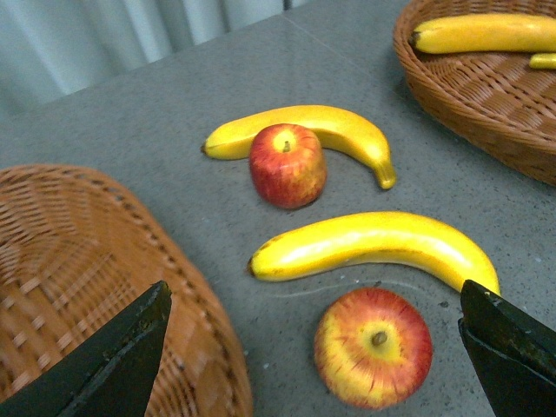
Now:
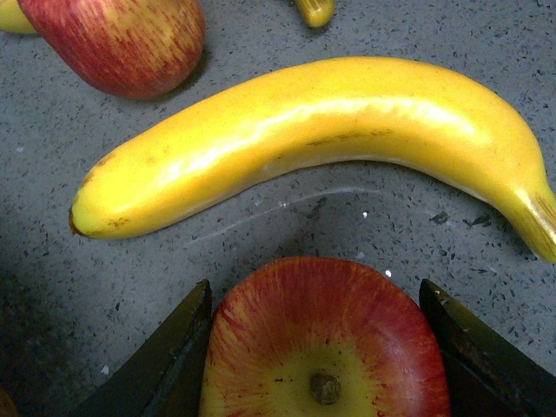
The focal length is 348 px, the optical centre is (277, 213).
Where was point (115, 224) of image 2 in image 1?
[276, 271]
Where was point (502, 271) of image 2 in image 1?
hidden
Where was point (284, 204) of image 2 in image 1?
[357, 281]
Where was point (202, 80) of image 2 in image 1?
[316, 203]
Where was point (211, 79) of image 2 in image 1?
[321, 204]
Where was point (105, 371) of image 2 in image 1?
[246, 353]
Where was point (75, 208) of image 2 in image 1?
[255, 258]
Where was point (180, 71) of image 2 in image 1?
[310, 199]
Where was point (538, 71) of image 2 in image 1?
[505, 235]
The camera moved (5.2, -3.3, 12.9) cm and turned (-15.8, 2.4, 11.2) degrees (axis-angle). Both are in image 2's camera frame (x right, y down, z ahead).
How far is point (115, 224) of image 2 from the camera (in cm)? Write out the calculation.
Same point in image 1: (276, 271)
Lens distortion: small
With the camera's turn undone = (276, 271) rotated by (15.8, -2.4, -11.2) degrees = (263, 175)
Disparity in x = 263 - 115 = 148 px
Pixels from centre = 263 - 277 = -14 px
Depth = (focal length · move right - pixels from centre · move ahead) / disparity = (348 · 5.2 - (-14) · 12.9) / 148 = (1809.6 - (-180.6)) / 148 = 1990.2 / 148 = 13.4 cm
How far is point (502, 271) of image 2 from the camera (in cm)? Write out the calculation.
Same point in image 1: hidden, so can't triangulate
Estimated depth ≈ 14.0 cm
